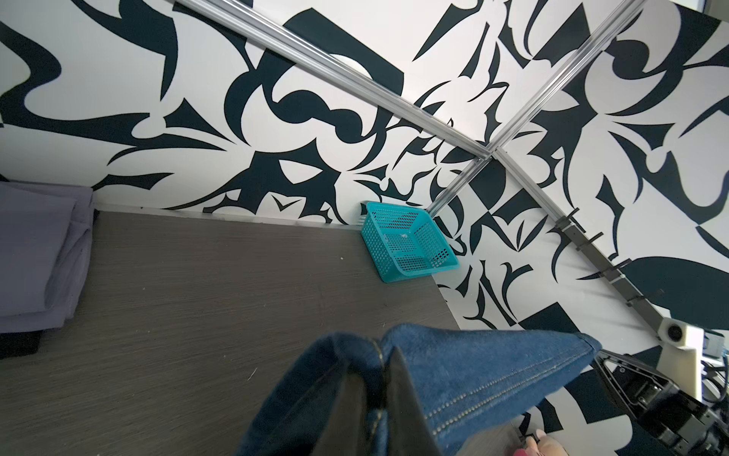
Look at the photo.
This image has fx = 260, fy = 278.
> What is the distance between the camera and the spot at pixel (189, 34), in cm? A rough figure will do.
38 cm.
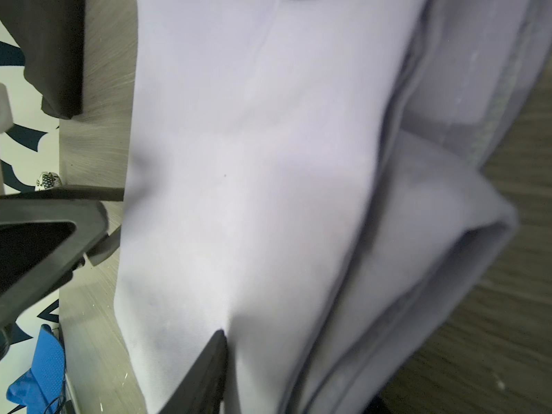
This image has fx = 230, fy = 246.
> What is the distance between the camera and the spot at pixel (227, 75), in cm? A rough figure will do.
10 cm.
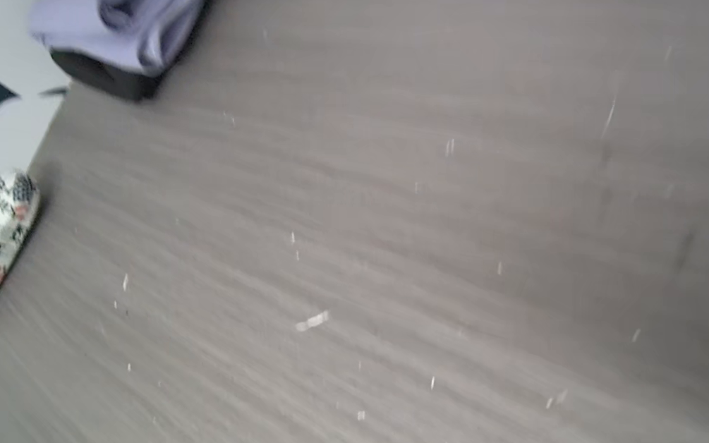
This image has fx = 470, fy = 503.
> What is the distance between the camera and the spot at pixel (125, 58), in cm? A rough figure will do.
42 cm.
